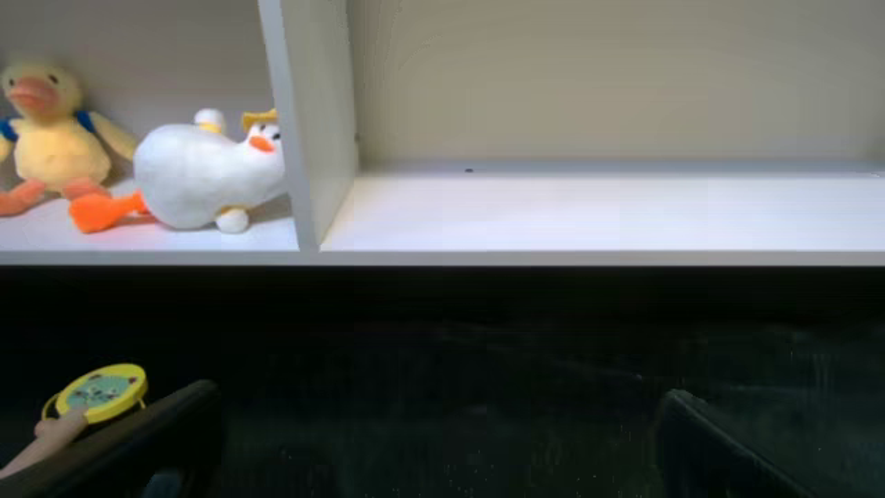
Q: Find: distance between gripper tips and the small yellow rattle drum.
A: 29.7 cm.
